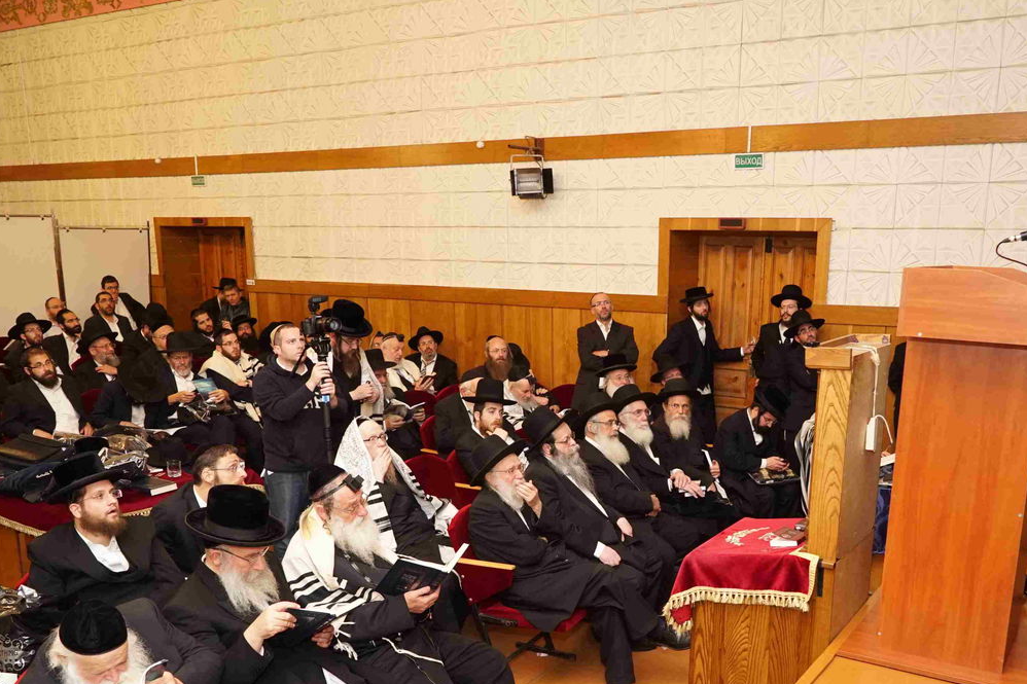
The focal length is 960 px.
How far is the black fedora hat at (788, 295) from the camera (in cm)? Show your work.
Edges: (770, 299), (812, 301)
Real size ≈ 28.9 cm
Size in pixels = √((812 - 770)² + (301 - 299)²) = 42 px
Distance = focal length × real size / size in pixels = 960 × 28.9 / 42 = 660.6 cm
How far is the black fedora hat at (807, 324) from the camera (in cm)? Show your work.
Edges: (785, 334), (824, 319)
Real size ≈ 27.8 cm
Size in pixels = √((824 - 785)² + (334 - 319)²) = 42 px
Distance = focal length × real size / size in pixels = 960 × 27.8 / 42 = 635.4 cm
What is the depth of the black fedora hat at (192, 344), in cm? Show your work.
Edges: (166, 337), (214, 348)
Real size ≈ 38.2 cm
Size in pixels = √((214 - 166)² + (348 - 337)²) = 49 px
Distance = focal length × real size / size in pixels = 960 × 38.2 / 49 = 748.4 cm
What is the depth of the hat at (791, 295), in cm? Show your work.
Edges: (770, 299), (812, 302)
Real size ≈ 29.1 cm
Size in pixels = √((812 - 770)² + (302 - 299)²) = 42 px
Distance = focal length × real size / size in pixels = 960 × 29.1 / 42 = 665.1 cm
